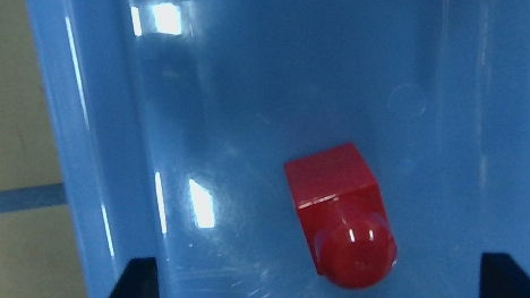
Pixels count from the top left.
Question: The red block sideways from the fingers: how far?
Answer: Right: 0.9 centimetres

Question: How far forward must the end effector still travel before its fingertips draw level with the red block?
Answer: 3.4 centimetres

